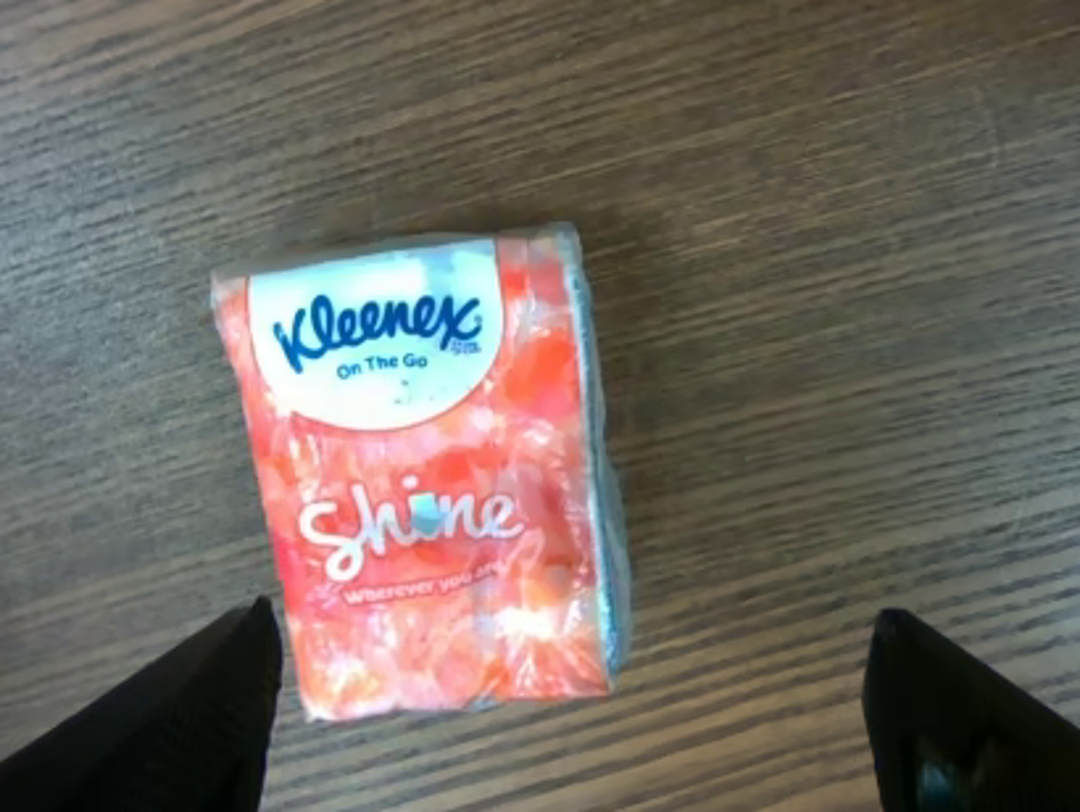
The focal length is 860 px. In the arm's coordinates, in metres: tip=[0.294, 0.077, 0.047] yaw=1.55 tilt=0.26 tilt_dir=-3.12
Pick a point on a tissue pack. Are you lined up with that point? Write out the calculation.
Tissue pack: at (428, 483)
Spot straight below the gripper: (573, 528)
Offset right in the picture ~ -0.022 m
Offset up in the picture ~ 0.007 m
Picture right, in the arm's axes = (cos(yaw), sin(yaw)) = (cos(1.55), sin(1.55)) = (0.021, 1.000)
Picture up, in the arm's axes = (-sin(yaw), cos(yaw)) = (-1.000, 0.021)
Move = offset right * picture right + offset up * picture up = -0.022 * (0.021, 1.000) + 0.007 * (-1.000, 0.021) = (-0.007, -0.022) m
New position = tip + move = (0.294, 0.077) + (-0.007, -0.022) = (0.287, 0.055) m
Length of the move = sqrt((-0.007)**2 + (-0.022)**2) = 0.023 m
Lined up (within 0.02 m)? 0.023 >= 0.02, so no
